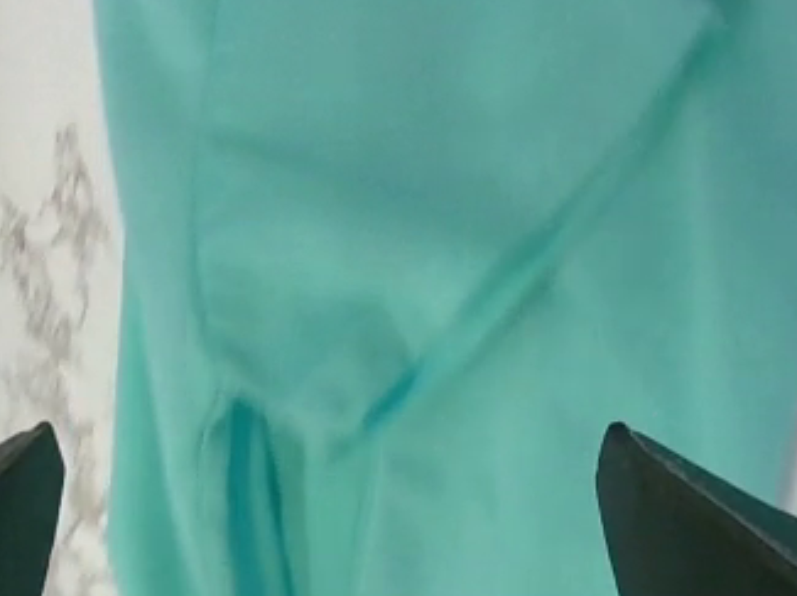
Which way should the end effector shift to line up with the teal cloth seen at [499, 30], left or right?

right

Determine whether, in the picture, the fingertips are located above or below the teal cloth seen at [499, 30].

below

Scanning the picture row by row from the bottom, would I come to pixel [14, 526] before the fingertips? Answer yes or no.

yes

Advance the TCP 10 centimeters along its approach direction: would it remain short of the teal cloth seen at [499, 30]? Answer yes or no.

yes

